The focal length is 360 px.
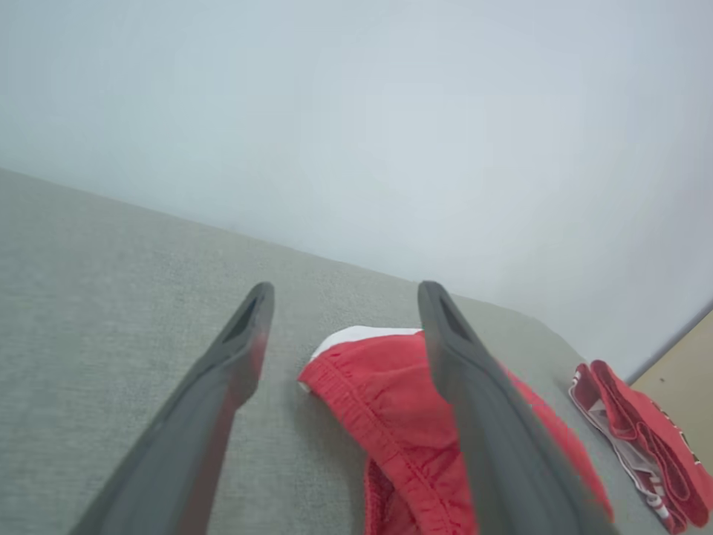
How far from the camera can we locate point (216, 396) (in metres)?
0.069

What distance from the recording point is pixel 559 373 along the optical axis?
0.502 meters

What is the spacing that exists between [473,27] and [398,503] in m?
0.587

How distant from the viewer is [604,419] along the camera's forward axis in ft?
1.250

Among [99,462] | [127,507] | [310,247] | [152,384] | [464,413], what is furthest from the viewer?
[310,247]

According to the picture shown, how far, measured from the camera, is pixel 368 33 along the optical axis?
1.576ft

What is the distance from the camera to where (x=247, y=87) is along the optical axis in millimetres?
471

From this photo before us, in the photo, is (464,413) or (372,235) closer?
(464,413)

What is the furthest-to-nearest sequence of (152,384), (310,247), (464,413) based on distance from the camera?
(310,247) → (152,384) → (464,413)

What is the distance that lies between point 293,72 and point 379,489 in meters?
0.486

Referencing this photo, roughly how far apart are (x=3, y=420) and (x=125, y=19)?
448mm

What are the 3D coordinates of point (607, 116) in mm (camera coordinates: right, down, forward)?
(452, -272, 654)

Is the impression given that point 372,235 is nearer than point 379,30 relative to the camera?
No

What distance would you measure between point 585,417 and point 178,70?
645mm

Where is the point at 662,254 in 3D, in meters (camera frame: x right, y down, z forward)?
(0.781, -0.034, 0.917)

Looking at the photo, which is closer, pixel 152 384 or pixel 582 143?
pixel 152 384

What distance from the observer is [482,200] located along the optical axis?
672 mm

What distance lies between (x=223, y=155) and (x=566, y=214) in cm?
66.7

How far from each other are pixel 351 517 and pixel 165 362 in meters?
0.141

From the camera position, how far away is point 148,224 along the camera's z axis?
33.2cm

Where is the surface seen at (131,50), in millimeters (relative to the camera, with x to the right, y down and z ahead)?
(-268, -259, 414)

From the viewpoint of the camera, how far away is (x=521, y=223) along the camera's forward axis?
728mm

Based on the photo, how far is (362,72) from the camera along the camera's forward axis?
502 millimetres
